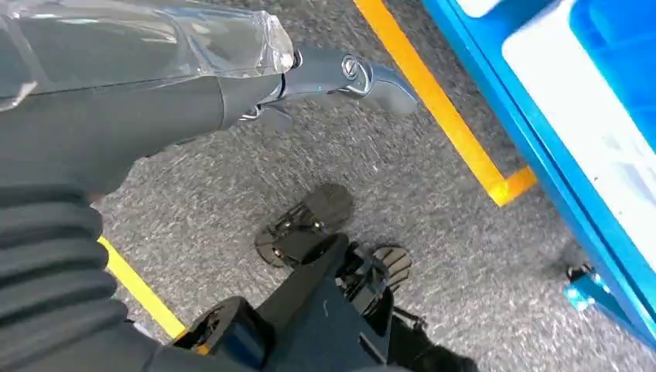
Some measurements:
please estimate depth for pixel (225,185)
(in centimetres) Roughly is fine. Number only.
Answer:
31
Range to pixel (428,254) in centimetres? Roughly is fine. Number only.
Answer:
32
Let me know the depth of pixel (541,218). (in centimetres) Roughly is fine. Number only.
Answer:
32
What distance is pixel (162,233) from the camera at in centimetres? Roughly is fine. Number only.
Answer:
31
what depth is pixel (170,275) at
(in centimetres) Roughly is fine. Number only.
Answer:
32
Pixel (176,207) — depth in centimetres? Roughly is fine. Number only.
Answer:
31
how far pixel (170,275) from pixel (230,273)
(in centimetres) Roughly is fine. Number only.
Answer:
6
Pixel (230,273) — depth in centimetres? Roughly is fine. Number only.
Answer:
32
